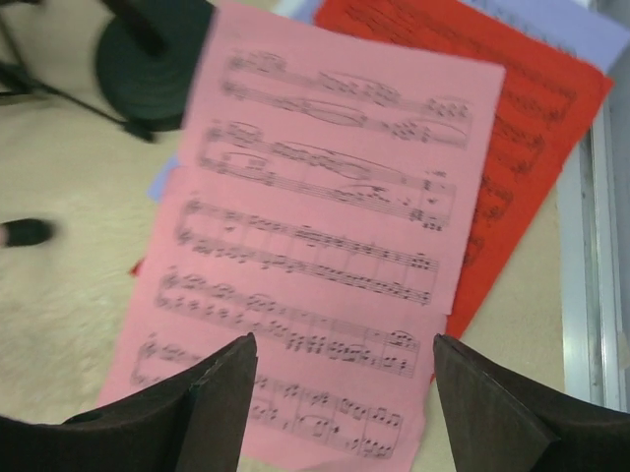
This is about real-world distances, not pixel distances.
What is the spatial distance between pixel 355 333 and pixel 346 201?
9.1 centimetres

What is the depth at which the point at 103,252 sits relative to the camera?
31.7 centimetres

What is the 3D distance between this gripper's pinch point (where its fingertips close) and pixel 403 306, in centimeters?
14.2

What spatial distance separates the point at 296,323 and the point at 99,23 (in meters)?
0.28

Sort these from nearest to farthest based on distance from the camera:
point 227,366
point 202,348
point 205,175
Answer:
1. point 227,366
2. point 202,348
3. point 205,175

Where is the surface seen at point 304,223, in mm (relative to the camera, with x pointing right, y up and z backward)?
(-7, 8, -299)

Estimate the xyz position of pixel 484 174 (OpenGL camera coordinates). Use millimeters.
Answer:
(117, 42, -286)

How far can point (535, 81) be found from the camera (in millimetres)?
289

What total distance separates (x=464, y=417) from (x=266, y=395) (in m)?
0.20

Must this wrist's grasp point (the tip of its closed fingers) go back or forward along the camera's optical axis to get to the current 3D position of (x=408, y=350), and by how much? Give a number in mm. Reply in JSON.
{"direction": "forward", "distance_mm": 128}

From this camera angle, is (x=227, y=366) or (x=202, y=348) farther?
(x=202, y=348)

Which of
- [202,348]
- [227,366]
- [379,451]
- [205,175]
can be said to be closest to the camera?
[227,366]

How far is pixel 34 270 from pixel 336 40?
27.6cm

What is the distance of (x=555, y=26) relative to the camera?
29.1 centimetres

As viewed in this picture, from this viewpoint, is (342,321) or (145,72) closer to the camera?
(342,321)

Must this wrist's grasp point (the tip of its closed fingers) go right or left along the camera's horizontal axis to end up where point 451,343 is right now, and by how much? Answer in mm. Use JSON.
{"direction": "right", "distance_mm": 31}

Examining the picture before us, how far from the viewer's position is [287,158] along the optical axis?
0.31 m

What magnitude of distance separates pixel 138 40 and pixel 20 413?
0.27 m

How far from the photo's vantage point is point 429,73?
11.98 inches

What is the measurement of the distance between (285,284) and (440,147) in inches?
5.64

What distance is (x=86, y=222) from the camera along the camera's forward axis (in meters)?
0.32

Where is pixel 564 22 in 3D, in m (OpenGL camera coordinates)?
(0.178, 0.153, -0.290)

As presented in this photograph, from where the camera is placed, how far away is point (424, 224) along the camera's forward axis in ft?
0.94

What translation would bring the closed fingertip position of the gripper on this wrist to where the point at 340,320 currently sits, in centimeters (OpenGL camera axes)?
(0.7, -1.8, -13.8)

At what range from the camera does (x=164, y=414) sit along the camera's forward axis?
0.08 metres

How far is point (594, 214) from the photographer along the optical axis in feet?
0.95
